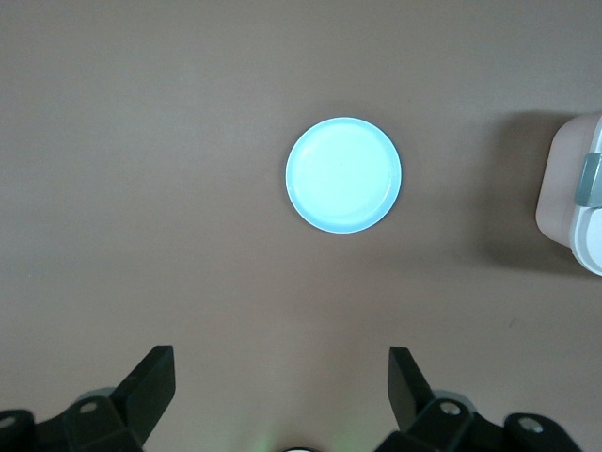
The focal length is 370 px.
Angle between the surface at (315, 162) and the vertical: 89 deg
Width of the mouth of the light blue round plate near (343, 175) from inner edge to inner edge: 17.3 cm
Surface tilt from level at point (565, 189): 82 deg
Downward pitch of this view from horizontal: 79 deg
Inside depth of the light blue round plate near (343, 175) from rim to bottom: 1.2 cm
